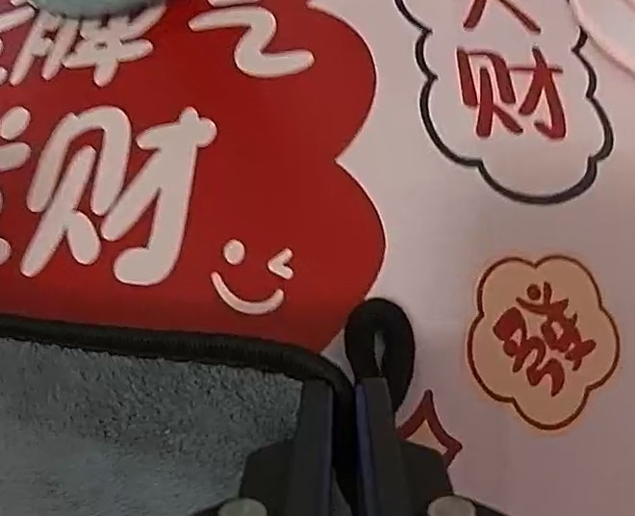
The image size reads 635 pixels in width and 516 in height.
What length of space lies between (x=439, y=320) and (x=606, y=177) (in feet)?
0.285

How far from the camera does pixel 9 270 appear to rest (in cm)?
19.5

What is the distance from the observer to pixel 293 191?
0.665 ft

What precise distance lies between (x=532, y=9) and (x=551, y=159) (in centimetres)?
8.9

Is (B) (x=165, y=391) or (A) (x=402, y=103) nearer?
(B) (x=165, y=391)

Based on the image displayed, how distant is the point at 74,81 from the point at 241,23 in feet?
0.260

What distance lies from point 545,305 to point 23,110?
225 mm

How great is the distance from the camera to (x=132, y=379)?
6.11 inches

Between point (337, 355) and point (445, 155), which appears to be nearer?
point (337, 355)

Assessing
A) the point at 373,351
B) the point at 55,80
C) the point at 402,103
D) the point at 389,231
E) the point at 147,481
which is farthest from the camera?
the point at 55,80

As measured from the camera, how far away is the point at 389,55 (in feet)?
0.758

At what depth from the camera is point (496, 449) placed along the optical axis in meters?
0.158

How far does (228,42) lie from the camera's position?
24.1 centimetres

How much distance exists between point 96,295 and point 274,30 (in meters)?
0.135

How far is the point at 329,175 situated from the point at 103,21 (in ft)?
0.483

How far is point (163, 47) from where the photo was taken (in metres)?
0.243

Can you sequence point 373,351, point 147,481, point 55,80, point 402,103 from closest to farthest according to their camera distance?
point 147,481, point 373,351, point 402,103, point 55,80

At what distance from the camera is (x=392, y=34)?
0.237m

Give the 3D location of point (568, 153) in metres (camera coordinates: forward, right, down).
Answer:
(0.204, 0.093, -0.039)

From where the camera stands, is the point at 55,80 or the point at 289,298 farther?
the point at 55,80

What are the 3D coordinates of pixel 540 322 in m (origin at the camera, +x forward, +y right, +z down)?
(0.175, 0.070, 0.020)

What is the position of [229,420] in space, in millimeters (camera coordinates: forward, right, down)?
(147, -23, 42)

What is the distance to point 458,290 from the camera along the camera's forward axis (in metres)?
0.182
